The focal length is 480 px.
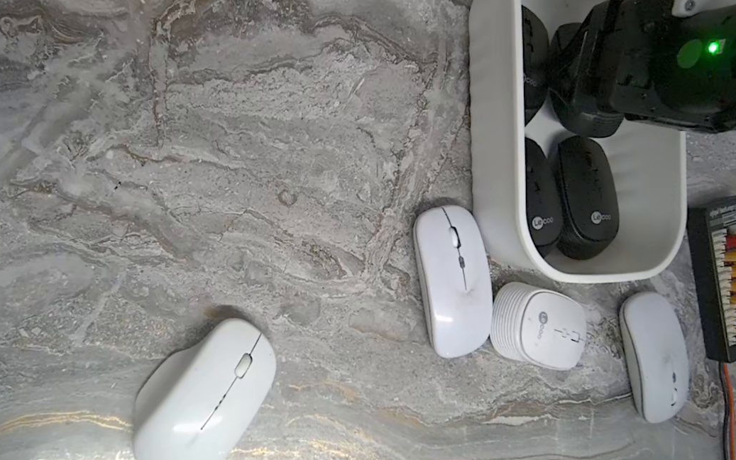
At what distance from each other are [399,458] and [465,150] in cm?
23.8

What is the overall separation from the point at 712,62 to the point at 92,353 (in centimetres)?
40.7

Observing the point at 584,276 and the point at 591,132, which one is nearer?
the point at 584,276

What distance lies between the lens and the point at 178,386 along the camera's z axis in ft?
0.886

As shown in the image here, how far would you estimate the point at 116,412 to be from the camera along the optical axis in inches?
10.94

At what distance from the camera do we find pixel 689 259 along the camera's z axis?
53.8cm

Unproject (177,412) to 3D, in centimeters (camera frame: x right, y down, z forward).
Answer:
(-11.5, 10.3, 26.6)

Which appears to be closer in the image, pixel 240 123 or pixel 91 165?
pixel 91 165

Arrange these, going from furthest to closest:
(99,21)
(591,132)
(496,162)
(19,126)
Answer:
(591,132) > (496,162) > (99,21) > (19,126)

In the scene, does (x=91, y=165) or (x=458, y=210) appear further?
(x=458, y=210)

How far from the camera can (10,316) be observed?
0.828ft

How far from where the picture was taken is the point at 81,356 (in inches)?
10.63

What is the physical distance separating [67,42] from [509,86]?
11.87 inches

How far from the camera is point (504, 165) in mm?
376

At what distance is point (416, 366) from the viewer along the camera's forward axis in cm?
38.6

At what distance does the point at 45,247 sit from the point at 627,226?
1.502ft

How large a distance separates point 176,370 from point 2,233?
13.2 centimetres

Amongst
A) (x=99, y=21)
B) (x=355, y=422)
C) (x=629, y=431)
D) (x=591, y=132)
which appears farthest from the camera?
(x=629, y=431)

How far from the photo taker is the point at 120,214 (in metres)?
0.287

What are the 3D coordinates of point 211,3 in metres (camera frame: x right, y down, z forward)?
(-0.110, -0.147, 0.324)

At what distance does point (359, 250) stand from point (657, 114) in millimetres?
215

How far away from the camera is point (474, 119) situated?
1.350 ft

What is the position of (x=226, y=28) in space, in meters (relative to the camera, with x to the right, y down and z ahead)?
(-0.101, -0.132, 0.328)
